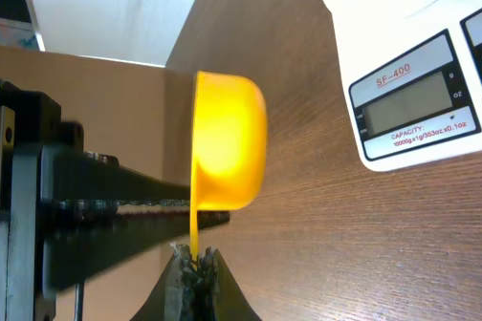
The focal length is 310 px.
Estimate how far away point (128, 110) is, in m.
0.934
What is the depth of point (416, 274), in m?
0.186
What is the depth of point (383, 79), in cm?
19.4
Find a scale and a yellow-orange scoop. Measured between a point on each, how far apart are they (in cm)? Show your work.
Scale: pixel (425, 58), depth ≈ 16.9 cm
Yellow-orange scoop: pixel (229, 128), depth ≈ 10.2 cm
Offset in the image plane ≈ 12.2 cm
Depth offset = 16.9 - 10.2 = 6.7 cm
Straight-line distance = √(offset in the image plane² + depth offset²) = √(12.2² + 6.7²) = 13.9 cm
